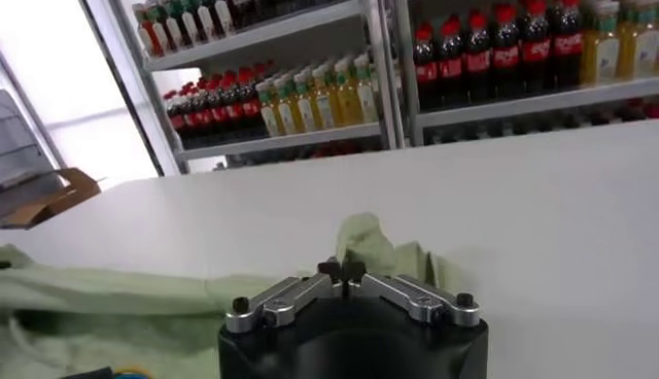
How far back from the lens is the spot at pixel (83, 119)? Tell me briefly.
It's 95.5 inches away.
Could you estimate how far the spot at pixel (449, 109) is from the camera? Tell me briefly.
It's 39.3 inches away.
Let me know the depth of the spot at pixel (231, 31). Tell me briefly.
Somewhere near 45.1 inches.
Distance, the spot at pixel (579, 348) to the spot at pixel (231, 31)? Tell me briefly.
Roughly 48.7 inches in a straight line.
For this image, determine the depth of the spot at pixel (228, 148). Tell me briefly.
The spot at pixel (228, 148) sits about 51.5 inches away.
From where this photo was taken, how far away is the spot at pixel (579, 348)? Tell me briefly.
Maybe 8.9 inches.
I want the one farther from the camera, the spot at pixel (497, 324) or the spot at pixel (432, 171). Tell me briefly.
The more distant is the spot at pixel (432, 171).
